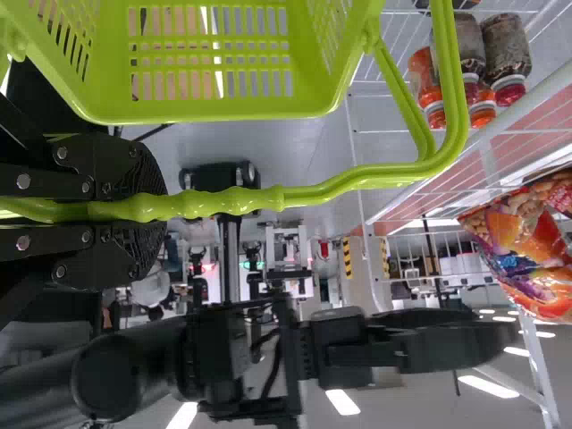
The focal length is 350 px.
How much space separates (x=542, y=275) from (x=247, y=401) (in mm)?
414

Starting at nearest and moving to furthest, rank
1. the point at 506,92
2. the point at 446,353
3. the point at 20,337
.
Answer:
1. the point at 446,353
2. the point at 506,92
3. the point at 20,337

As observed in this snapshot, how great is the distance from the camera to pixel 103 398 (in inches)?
11.37

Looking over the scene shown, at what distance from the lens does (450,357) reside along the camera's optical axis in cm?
24.0

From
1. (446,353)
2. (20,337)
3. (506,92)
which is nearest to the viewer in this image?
(446,353)

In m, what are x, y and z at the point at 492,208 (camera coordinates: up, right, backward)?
(0.003, 0.300, -0.505)

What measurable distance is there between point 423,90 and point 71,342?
1288mm

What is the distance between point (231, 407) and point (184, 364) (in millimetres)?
56

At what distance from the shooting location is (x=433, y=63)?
0.544m

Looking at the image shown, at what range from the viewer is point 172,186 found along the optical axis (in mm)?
2884

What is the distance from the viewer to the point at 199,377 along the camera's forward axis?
1.023 feet

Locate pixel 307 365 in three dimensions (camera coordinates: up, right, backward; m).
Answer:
(-0.130, 0.019, -0.293)

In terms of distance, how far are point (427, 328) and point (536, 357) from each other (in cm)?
46.6

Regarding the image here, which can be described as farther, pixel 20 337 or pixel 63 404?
pixel 20 337

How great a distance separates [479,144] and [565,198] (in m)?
0.171

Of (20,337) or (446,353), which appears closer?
(446,353)

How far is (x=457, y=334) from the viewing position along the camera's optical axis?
0.242 metres

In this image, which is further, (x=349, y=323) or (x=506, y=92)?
(x=506, y=92)

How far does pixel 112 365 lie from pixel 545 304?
0.542 m

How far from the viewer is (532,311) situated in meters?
0.517

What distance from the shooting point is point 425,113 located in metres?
0.585

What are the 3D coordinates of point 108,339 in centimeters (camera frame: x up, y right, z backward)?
(-11.2, -15.5, -30.5)

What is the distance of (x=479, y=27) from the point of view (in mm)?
507
